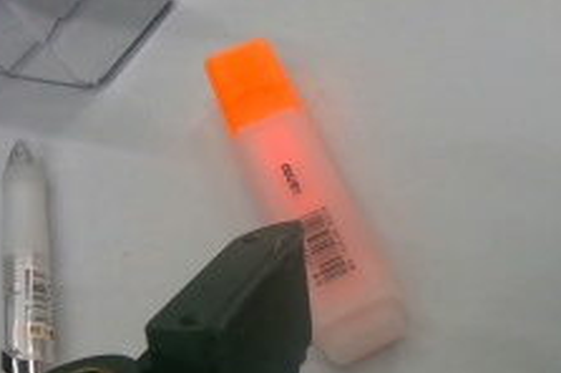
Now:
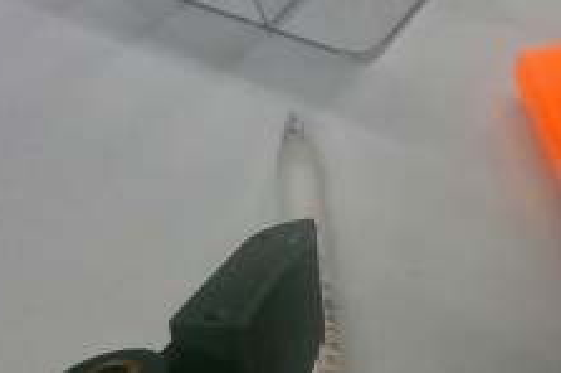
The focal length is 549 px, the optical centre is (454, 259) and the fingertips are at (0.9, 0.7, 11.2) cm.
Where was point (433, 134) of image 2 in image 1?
[151, 139]
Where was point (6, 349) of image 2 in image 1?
out of view
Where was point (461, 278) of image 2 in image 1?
[165, 249]
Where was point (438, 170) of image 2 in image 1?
[153, 166]
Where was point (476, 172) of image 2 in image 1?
[185, 163]
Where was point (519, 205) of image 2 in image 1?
[217, 182]
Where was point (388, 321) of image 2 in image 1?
[98, 294]
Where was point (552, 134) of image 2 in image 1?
[227, 118]
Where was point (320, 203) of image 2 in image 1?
[45, 211]
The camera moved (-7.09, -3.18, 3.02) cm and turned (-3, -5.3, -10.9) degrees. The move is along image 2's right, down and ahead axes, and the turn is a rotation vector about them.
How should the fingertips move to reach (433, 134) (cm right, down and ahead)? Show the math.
Same point in image 1: (151, 139)
Lens distortion: small
With the camera's turn undone = (151, 139) rotated by (3, 5.3, 10.9) degrees = (239, 65)
Disparity in x = 239 − 433 = -194 px
Pixels from centre = 239 − 454 = -215 px
Depth = (focal length × move right − pixels from centre × move ahead) ÷ disparity = (549 × (-7.09) − (-215) × 3.02) ÷ (-194) = (-3892.41 − (-649.3)) ÷ (-194) = -3243.11 ÷ (-194) = 16.7 cm
Right of the camera = (x − centre x) × depth ÷ focal length = (433 − 454) × 16.7 ÷ 549 = -0.6 cm
Down from the camera = (y − centre y) × depth ÷ focal length = (134 − 259) × 16.7 ÷ 549 = -3.8 cm
From the fingertips = (right, down, depth) − fingertips = (-0.6, -3.8, 16.7) − (0.9, 0.7, 11.2) = (-1.5, -4.5, 5.5) cm
Is that point where the fingertips would close? no
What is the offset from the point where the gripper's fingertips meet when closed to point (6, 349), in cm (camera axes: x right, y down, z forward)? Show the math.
Same point in image 1: out of view, so can't triangulate
Depth ≈ 14.0 cm
Right of the camera ≈ -11.6 cm
Down from the camera ≈ 2.3 cm
From the fingertips = (right, down, depth) − fingertips = (-11.6, 2.3, 14.0) − (0.9, 0.7, 11.2) = (-12.5, 1.6, 2.8) cm
Is that point where the fingertips would close? no
